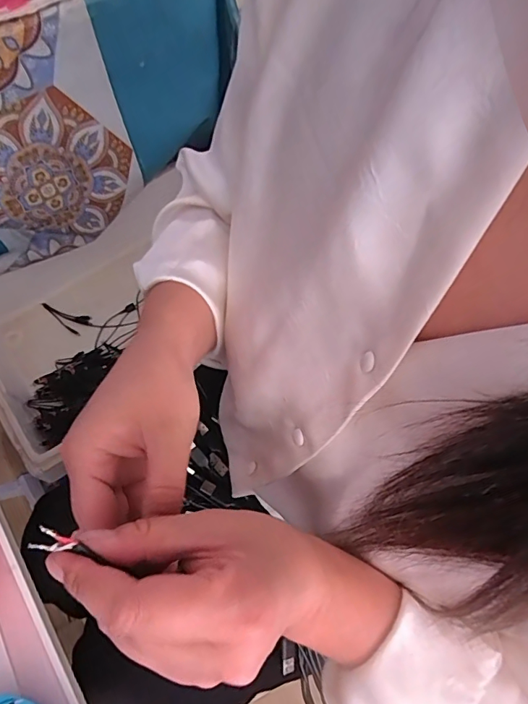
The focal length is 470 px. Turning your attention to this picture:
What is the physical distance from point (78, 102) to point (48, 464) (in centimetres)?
57.0

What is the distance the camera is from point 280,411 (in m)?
0.29

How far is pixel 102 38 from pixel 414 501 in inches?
29.69

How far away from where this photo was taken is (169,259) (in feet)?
1.04

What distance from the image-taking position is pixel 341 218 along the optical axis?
0.22 m

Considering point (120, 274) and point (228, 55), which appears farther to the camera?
point (120, 274)

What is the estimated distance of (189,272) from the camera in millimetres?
311

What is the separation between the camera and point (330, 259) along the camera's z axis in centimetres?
23.0

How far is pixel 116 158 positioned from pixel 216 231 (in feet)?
1.95

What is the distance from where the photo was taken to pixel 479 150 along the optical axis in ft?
0.59

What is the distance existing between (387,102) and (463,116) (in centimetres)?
3.4

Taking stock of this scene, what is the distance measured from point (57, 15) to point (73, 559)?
2.364ft

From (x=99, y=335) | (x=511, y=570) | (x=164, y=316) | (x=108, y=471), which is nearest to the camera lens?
(x=511, y=570)

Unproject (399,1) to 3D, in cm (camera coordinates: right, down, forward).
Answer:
(5.1, -13.3, 19.9)

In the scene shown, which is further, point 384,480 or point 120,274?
point 120,274

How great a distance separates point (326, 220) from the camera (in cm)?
22.6

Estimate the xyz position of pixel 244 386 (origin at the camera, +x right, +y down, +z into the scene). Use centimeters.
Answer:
(-1.5, 2.6, 31.4)

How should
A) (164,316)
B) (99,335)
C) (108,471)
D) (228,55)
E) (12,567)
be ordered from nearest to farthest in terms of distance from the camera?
(108,471) < (164,316) < (12,567) < (228,55) < (99,335)

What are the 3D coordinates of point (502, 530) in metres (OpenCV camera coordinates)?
(0.094, 0.072, 0.185)

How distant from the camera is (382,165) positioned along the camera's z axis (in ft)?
0.65

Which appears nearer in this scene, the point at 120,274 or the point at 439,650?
the point at 439,650

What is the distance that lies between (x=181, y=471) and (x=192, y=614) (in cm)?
8.3

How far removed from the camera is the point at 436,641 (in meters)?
0.23
